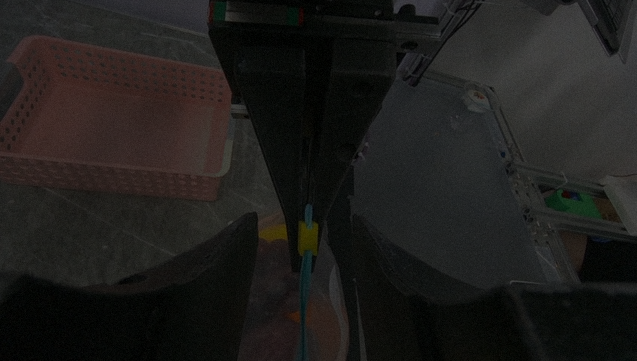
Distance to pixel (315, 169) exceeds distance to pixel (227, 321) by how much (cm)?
Around 4.1 centimeters, I think.
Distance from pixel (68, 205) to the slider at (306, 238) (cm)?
My estimate is 42.7 centimeters.
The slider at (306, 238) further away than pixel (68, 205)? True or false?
false
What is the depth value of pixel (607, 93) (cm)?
118.4 centimeters from the camera.
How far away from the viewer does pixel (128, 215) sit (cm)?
Maybe 44.1 centimeters.
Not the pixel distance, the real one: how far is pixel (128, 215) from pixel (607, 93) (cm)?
Straight line: 156.8 centimeters.
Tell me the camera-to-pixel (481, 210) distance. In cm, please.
Estimated at 64.6 centimeters.
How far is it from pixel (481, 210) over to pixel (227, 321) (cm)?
I get 65.3 centimeters.
